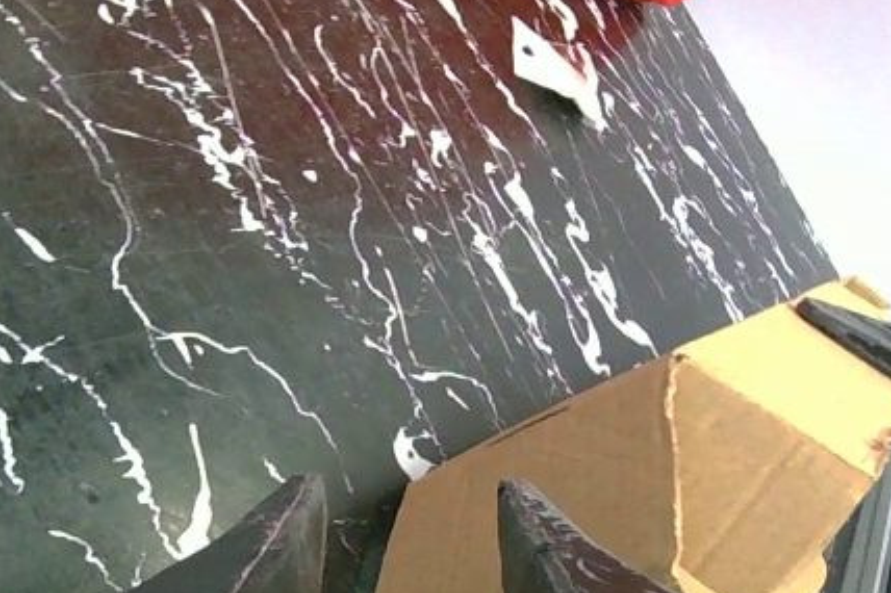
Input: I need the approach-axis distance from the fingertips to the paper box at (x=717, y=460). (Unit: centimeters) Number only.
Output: 1.8
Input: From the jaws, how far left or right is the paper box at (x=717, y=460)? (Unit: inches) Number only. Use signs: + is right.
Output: 2.5
